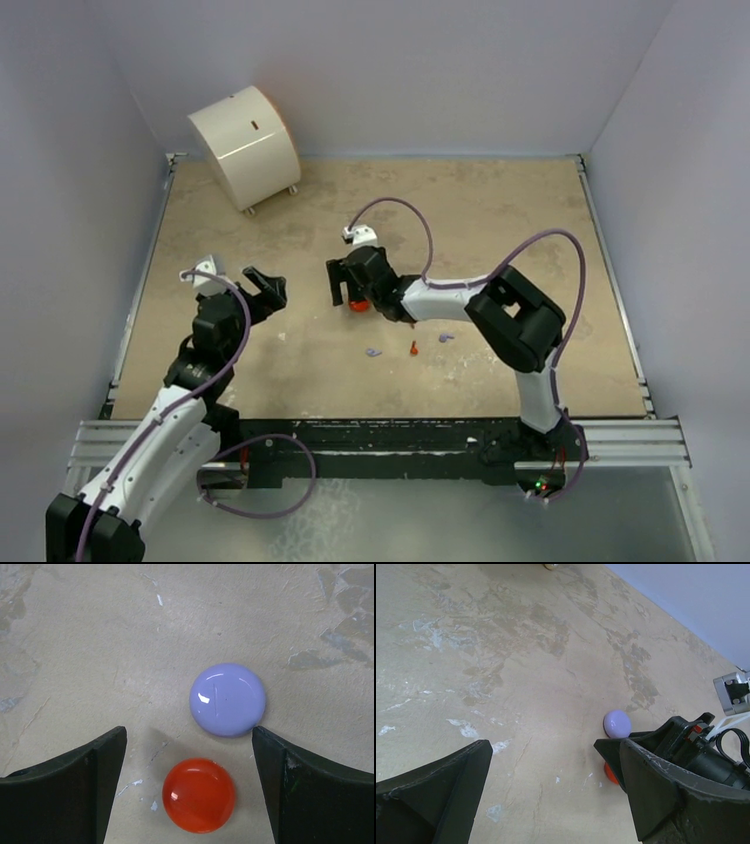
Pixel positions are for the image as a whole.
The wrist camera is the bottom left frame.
Input: Would you say the lilac case located at 228,699 is left or right of the gripper?
Output: right
Input: Is the red-orange case located at 199,795 inside 3 inches of the manipulator's finger tips? Answer yes or no.
Output: Yes.
